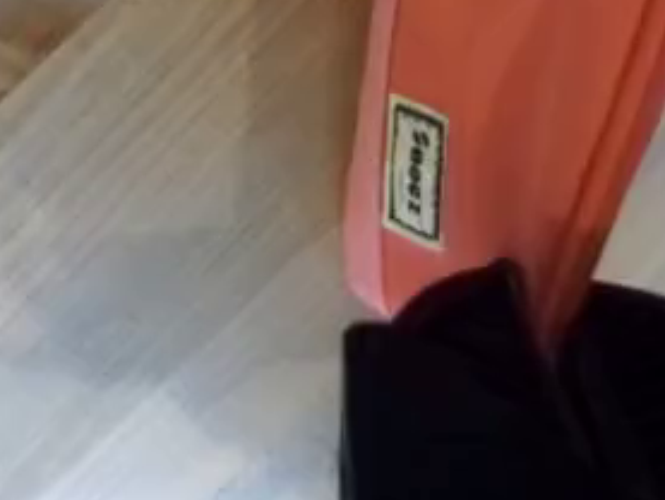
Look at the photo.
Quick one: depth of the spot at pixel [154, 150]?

It's 23.4 centimeters away.

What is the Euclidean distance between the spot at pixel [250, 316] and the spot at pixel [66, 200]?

Roughly 6.6 centimeters in a straight line.

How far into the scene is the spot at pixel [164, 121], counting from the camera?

About 23.2 centimeters.

